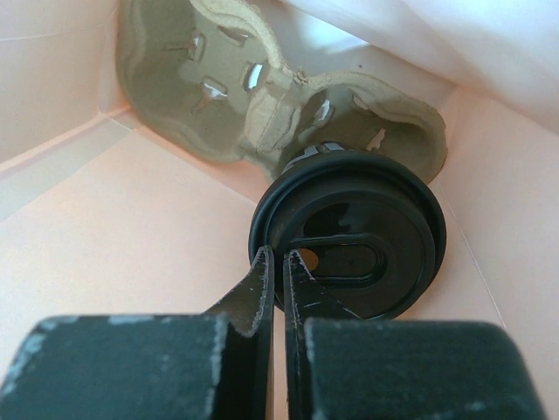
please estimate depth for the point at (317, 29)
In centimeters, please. 22.8cm
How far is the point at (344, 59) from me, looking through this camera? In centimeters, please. 23.5cm
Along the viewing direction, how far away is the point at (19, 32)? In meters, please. 0.145m
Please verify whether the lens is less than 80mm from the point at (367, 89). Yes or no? no
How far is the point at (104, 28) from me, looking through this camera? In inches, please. 7.5in
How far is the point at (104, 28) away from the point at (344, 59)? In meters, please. 0.150m
